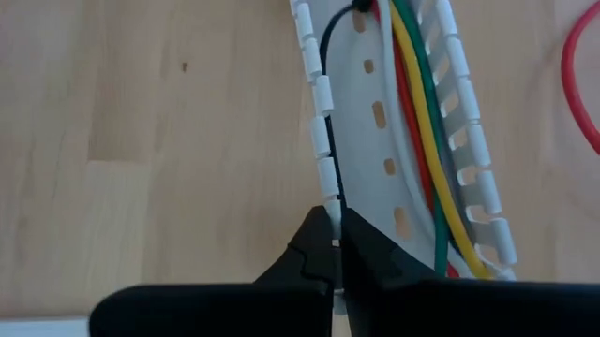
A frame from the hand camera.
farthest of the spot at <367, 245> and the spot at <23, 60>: spot at <23, 60>
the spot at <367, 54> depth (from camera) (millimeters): 159
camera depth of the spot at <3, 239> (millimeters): 192
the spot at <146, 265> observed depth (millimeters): 179
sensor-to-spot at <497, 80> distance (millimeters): 162
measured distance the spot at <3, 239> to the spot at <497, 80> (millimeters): 310
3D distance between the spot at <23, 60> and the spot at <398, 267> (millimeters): 264
